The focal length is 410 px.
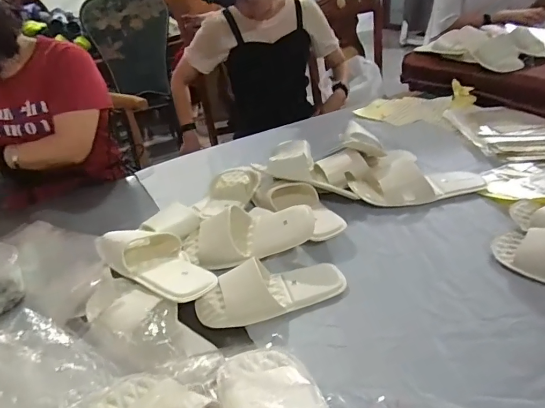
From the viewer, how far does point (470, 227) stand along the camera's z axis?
703mm

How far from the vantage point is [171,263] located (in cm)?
63.8

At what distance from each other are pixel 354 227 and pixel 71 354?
1.560 feet

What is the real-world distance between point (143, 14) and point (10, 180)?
47.12 inches

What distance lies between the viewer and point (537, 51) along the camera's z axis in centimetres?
113.0

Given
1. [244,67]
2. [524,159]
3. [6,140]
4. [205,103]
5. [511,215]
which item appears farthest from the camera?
[205,103]

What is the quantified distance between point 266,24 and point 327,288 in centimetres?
90.8

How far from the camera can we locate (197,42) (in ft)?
4.015

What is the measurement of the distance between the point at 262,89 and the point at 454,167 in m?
0.695

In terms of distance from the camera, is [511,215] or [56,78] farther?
[56,78]

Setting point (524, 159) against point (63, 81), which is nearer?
point (524, 159)

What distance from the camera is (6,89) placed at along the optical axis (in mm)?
982

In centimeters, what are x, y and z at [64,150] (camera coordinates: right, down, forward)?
(-51.4, -13.2, 100.8)

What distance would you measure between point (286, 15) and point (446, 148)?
0.613 m

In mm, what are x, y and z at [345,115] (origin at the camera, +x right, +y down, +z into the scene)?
(209, -252, 1167)

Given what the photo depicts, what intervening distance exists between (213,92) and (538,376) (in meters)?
1.369

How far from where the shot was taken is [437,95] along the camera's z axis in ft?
3.903

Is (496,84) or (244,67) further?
(244,67)

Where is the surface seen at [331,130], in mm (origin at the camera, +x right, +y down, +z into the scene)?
(166, -208, 1154)

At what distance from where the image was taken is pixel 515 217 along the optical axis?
0.683 metres

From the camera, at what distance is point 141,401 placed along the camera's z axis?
0.453m

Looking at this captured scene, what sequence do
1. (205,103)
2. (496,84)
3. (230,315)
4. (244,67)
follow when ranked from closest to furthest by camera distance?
(230,315)
(496,84)
(244,67)
(205,103)

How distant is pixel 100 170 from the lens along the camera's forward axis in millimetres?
1132
